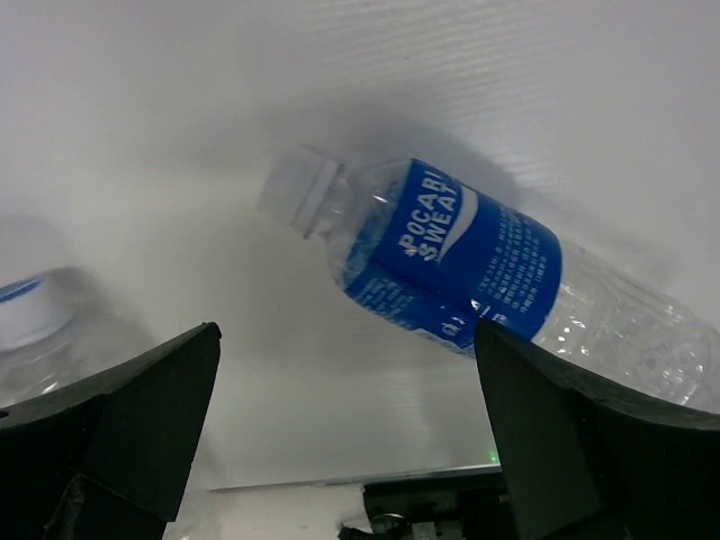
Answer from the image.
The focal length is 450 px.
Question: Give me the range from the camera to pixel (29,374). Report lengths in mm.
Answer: about 264 mm

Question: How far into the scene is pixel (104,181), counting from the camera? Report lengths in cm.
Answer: about 20.1 cm

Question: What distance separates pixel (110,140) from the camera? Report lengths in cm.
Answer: about 19.1 cm

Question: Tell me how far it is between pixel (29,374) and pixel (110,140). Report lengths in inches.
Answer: about 6.5 in

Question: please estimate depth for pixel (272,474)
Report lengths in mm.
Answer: about 317 mm

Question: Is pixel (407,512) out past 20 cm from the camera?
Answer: yes

